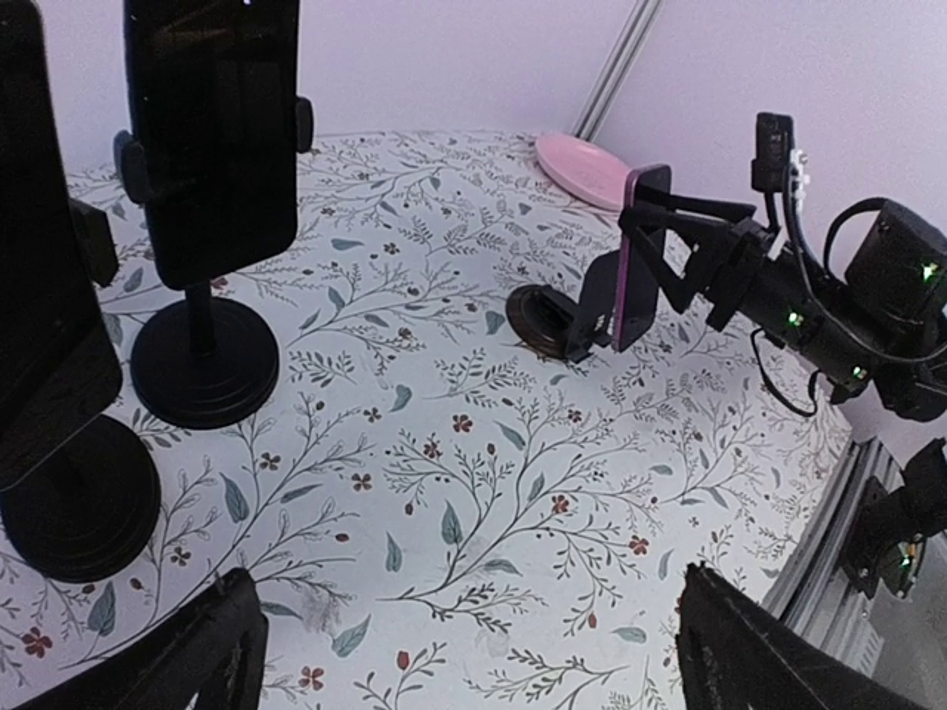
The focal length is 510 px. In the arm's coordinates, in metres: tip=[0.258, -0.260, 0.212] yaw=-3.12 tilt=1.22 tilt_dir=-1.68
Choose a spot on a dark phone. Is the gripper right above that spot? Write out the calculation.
Dark phone: pixel (37, 296)
Where the gripper would land: (344, 676)
Offset right in the image ≈ -0.133 m
Offset up in the image ≈ 0.062 m
Image right, in the arm's axes = (cos(yaw), sin(yaw)) = (cos(-3.12), sin(-3.12)) = (-1.000, -0.022)
Image up, in the arm's axes = (-sin(yaw), cos(yaw)) = (0.022, -1.000)
Move = offset right * image right + offset up * image up = -0.133 * (-1.000, -0.022) + 0.062 * (0.022, -1.000) = (0.134, -0.059) m
New position = tip + move = (0.258, -0.260) + (0.134, -0.059) = (0.392, -0.319) m
Length of the move = sqrt(0.134^2 + (-0.059)^2) = 0.146 m
Lined up (within 0.02 m)? 0.146 >= 0.02, so no
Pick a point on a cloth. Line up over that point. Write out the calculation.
Cloth: pixel (474, 621)
Where the gripper would land: (344, 676)
Offset right in the image ≈ 0.077 m
Offset up in the image ≈ 0.041 m
Image right, in the arm's axes = (cos(yaw), sin(yaw)) = (cos(-3.12), sin(-3.12)) = (-1.000, -0.022)
Image up, in the arm's axes = (-sin(yaw), cos(yaw)) = (0.022, -1.000)
Move = offset right * image right + offset up * image up = 0.077 * (-1.000, -0.022) + 0.041 * (0.022, -1.000) = (-0.076, -0.043) m
New position = tip + move = (0.258, -0.260) + (-0.076, -0.043) = (0.182, -0.303) m
Length of the move = sqrt((-0.076)^2 + (-0.043)^2) = 0.087 m
Lined up already (within 0.02 m)? 0.087 >= 0.02, so no
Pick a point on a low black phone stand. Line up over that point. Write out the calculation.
Low black phone stand: pixel (551, 321)
Where the gripper would land: (344, 676)
Offset right in the image ≈ 0.150 m
Offset up in the image ≈ 0.317 m
Image right, in the arm's axes = (cos(yaw), sin(yaw)) = (cos(-3.12), sin(-3.12)) = (-1.000, -0.022)
Image up, in the arm's axes = (-sin(yaw), cos(yaw)) = (0.022, -1.000)
Move = offset right * image right + offset up * image up = 0.150 * (-1.000, -0.022) + 0.317 * (0.022, -1.000) = (-0.143, -0.320) m
New position = tip + move = (0.258, -0.260) + (-0.143, -0.320) = (0.115, -0.580) m
Length of the move = sqrt((-0.143)^2 + (-0.320)^2) = 0.350 m
Lined up already (within 0.02 m)? 0.350 >= 0.02, so no
